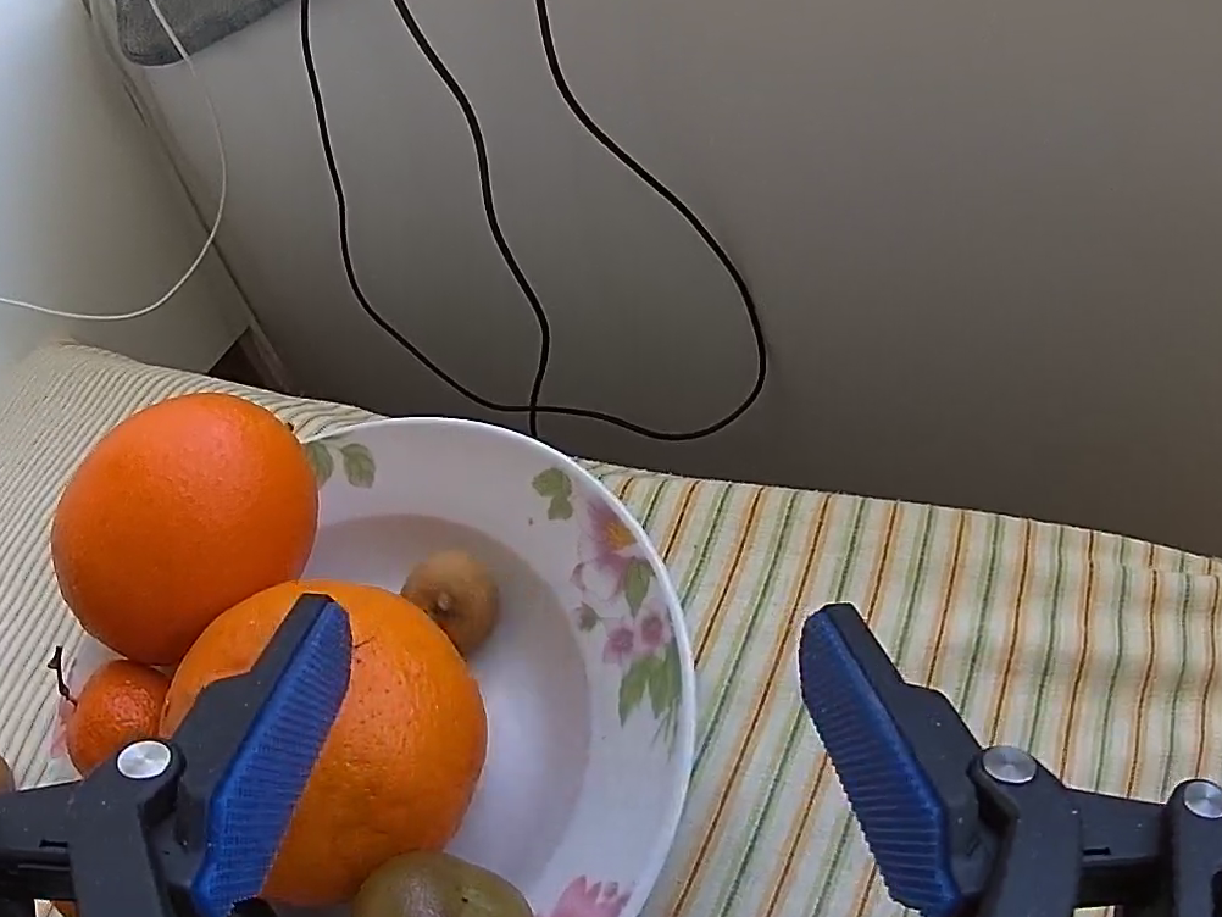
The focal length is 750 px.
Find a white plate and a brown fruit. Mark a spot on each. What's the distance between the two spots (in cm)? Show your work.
White plate: at (588, 655), depth ≈ 16.4 cm
Brown fruit: at (453, 589), depth ≈ 18.2 cm
Gap across the image ≈ 3.5 cm
Depth gap = 18.2 - 16.4 = 1.8 cm
Distance = √(gap across the image² + depth gap²) = √(3.5² + 1.8²) = 3.9 cm
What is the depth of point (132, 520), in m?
0.150
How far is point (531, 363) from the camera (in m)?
0.453
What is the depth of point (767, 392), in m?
0.398
